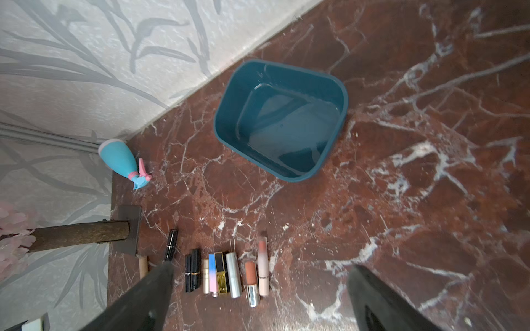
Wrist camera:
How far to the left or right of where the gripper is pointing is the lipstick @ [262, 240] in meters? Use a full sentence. The arm's lateral step to align the jaws with the lipstick @ [262, 240] is 0.005 m to the right.
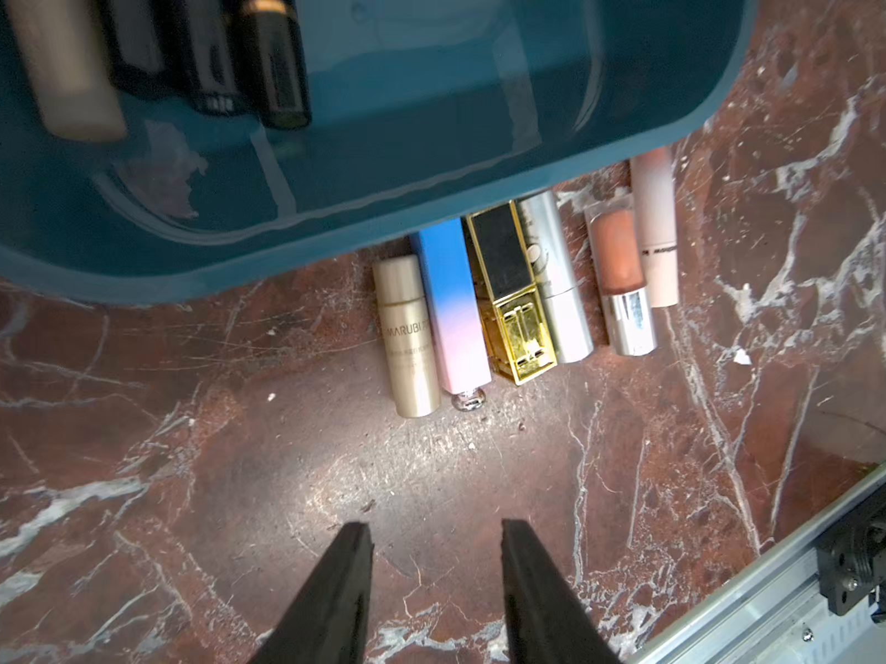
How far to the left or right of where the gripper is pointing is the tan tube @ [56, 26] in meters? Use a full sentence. The arm's lateral step to align the jaws with the tan tube @ [56, 26] is 0.111 m to the left.
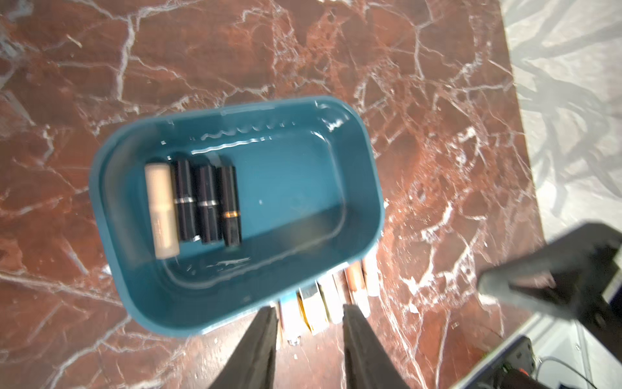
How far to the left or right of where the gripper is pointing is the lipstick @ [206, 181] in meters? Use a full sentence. The arm's lateral step to align the jaws with the lipstick @ [206, 181] is 0.105 m to the left.
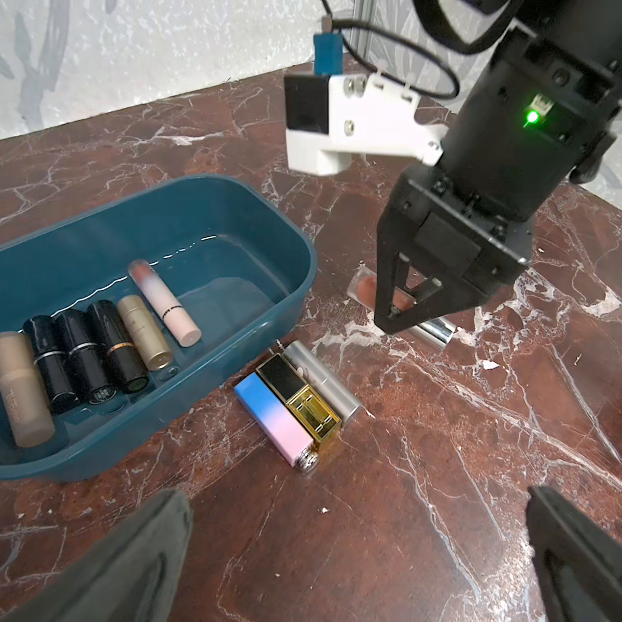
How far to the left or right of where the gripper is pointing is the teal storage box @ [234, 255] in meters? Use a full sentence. The arm's lateral step to align the jaws with the teal storage box @ [234, 255] is 0.122 m to the left.
